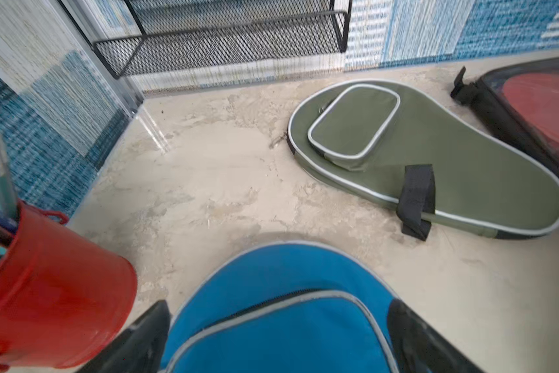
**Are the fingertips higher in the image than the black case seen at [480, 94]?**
no

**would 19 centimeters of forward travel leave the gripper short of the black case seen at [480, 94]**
yes

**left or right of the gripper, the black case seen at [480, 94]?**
right

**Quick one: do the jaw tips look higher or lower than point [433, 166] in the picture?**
lower

